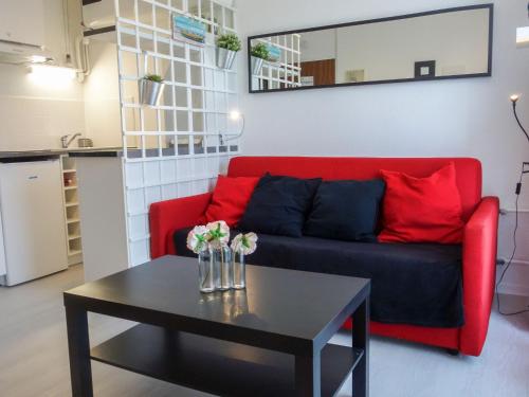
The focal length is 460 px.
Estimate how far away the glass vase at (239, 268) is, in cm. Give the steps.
Edge pixels: (238, 252), (238, 289)
Physical span ≈ 13.1 cm
Apparent span = 289 − 252 = 37 px
Distance from the camera = focal length × physical span ÷ apparent span = 460 × 13.1 ÷ 37 = 162.9 cm
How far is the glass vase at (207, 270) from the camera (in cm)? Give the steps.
Edge pixels: (205, 249), (207, 292)
Physical span ≈ 14.9 cm
Apparent span = √((207 − 205)² + (292 − 249)²) = 43 px
Distance from the camera = focal length × physical span ÷ apparent span = 460 × 14.9 ÷ 43 = 159.4 cm
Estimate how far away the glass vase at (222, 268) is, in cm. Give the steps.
Edge pixels: (222, 246), (222, 290)
Physical span ≈ 15.2 cm
Apparent span = 290 − 246 = 44 px
Distance from the camera = focal length × physical span ÷ apparent span = 460 × 15.2 ÷ 44 = 158.9 cm
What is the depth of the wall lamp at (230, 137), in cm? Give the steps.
Edge pixels: (239, 110), (221, 145)
Physical span ≈ 29.7 cm
Apparent span = √((239 − 221)² + (145 − 110)²) = 39 px
Distance from the camera = focal length × physical span ÷ apparent span = 460 × 29.7 ÷ 39 = 350.3 cm
